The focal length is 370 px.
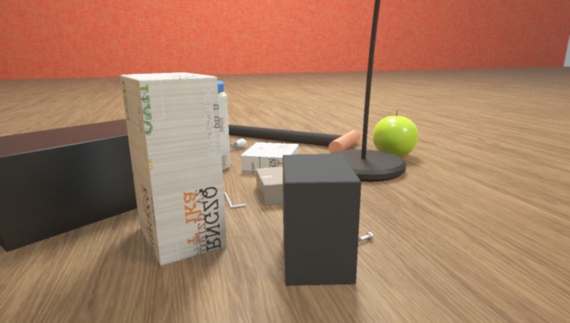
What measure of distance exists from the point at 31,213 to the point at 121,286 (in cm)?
14.3

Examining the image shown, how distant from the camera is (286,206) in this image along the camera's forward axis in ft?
0.913

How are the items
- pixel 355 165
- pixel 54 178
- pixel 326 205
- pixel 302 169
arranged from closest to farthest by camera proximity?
pixel 326 205 < pixel 302 169 < pixel 54 178 < pixel 355 165

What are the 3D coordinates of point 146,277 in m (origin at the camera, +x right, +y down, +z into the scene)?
(-0.117, 0.098, 0.312)

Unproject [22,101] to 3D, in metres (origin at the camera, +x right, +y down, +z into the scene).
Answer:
(-1.078, -0.244, 1.514)

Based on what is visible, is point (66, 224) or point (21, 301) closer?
point (21, 301)

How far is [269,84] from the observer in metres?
2.276

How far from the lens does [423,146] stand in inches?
29.13

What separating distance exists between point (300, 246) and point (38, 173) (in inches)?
10.63

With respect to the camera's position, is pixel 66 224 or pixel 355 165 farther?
pixel 355 165

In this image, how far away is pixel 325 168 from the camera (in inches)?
12.04

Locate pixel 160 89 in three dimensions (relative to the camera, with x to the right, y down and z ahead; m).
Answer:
(-0.098, -0.057, 0.292)

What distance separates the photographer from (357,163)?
56.8 cm

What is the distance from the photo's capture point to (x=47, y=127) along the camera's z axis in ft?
3.178

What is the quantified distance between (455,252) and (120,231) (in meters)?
0.340

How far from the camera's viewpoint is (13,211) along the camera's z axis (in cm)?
35.2

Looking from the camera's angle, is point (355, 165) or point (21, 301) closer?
point (21, 301)

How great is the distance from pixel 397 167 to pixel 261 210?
0.227 meters

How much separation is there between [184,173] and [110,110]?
1.096m

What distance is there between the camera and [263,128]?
801 mm

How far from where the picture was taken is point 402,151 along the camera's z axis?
0.634m

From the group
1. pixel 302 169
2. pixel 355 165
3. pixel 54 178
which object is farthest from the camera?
pixel 355 165

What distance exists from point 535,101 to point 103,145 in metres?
1.531
